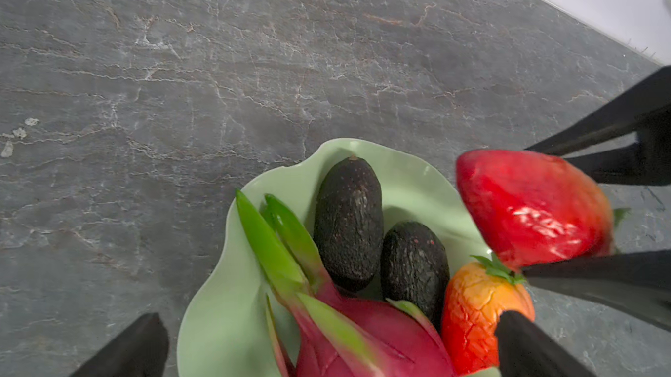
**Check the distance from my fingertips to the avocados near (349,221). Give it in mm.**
120 millimetres

